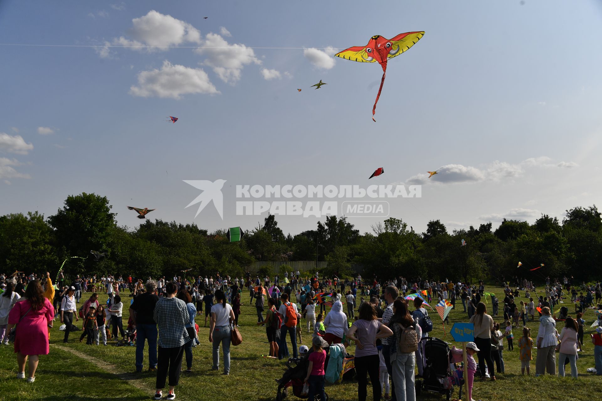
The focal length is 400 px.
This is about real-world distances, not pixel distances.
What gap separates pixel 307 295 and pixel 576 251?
46776mm

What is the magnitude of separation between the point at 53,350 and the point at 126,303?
47.9ft

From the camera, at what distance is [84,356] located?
26.7 feet

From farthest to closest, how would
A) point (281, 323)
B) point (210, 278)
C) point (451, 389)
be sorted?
point (210, 278) → point (281, 323) → point (451, 389)

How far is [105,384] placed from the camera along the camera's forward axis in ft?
20.0

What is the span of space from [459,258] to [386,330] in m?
44.6

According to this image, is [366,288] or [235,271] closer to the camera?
[366,288]

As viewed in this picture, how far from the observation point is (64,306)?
10.6 meters

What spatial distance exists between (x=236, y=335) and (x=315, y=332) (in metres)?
2.63

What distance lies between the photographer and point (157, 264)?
150 feet

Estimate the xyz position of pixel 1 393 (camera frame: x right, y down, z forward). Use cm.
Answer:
(-381, 245, 512)

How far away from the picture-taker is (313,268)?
5653cm

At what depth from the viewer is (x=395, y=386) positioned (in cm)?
498

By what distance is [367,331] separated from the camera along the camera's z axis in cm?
507

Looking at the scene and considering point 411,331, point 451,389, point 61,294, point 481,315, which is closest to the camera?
point 411,331

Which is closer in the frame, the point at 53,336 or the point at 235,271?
the point at 53,336

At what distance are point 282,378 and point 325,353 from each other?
91 cm

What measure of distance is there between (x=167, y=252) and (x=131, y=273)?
9.22m

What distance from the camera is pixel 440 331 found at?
17.5m

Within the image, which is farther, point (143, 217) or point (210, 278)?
point (210, 278)

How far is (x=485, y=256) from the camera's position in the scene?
57.9 metres

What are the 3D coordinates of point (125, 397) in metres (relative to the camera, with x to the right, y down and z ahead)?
(-2.39, 2.68, 5.50)

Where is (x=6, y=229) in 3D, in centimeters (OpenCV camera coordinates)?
(-3634, 357, 4969)
